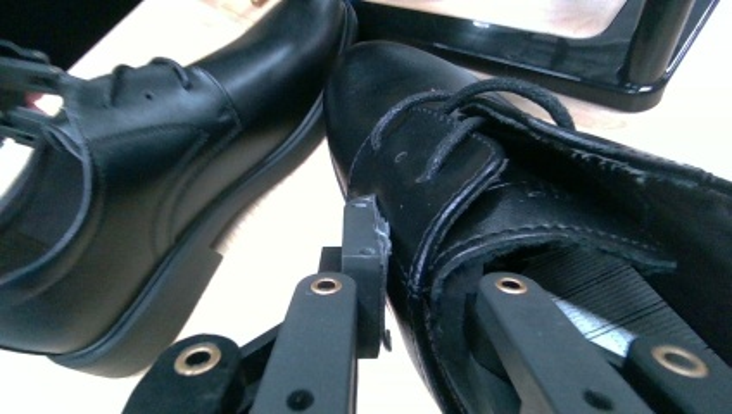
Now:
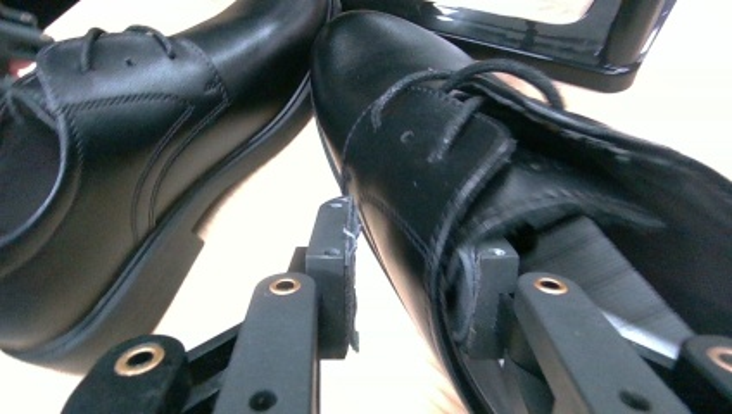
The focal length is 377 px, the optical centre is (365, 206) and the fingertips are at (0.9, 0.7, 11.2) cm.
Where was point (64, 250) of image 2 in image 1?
[91, 269]
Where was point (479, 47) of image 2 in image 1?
[501, 66]
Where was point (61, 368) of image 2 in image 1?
[89, 372]
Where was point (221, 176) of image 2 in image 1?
[238, 195]
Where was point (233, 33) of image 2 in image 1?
[247, 59]
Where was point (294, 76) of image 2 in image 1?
[307, 98]
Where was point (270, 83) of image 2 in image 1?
[283, 106]
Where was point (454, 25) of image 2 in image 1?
[476, 41]
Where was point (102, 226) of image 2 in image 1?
[125, 247]
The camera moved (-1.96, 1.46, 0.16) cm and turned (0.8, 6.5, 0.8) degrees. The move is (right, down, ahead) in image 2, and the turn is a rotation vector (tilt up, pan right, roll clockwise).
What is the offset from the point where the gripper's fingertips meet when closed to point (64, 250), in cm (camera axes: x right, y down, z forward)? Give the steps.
Match in image 1: (91, 269)
Lens distortion: small
Without the rotation = (91, 269) rotated by (-0.8, -6.5, -0.8) degrees = (20, 285)
Disparity in x = 20 - 64 = -44 px
Pixels from centre = 20 - 365 = -345 px
Depth = (focal length · move right - pixels from centre · move ahead) / disparity = (377 · (-1.96) - (-345) · 0.16) / (-44) = (-738.92 - (-55.2)) / (-44) = -683.72 / (-44) = 15.5 cm
Right of the camera ≈ -12.5 cm
Down from the camera ≈ 1.9 cm
Offset = (right, down, depth) - fingertips = (-12.5, 1.9, 15.5) - (0.9, 0.7, 11.2) = (-13.4, 1.2, 4.3) cm
Between the fingers? no
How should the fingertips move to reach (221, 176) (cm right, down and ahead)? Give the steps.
Match in image 1: (238, 195)
Lens distortion: small
Without the rotation = (238, 195) rotated by (-0.8, -6.5, -0.8) degrees = (188, 202)
Disparity in x = 188 - 221 = -33 px
Pixels from centre = 188 - 365 = -177 px
Depth = (focal length · move right - pixels from centre · move ahead) / disparity = (377 · (-1.96) - (-177) · 0.16) / (-33) = (-738.92 - (-28.32)) / (-33) = -710.6 / (-33) = 21.5 cm
Right of the camera = (x - centre x) · depth / focal length = (221 - 365) · 21.5 / 377 = -8.2 cm
Down from the camera = (y - centre y) · depth / focal length = (176 - 206) · 21.5 / 377 = -1.7 cm
Offset = (right, down, depth) - fingertips = (-8.2, -1.7, 21.5) - (0.9, 0.7, 11.2) = (-9.1, -2.4, 10.3) cm
Between the fingers? no
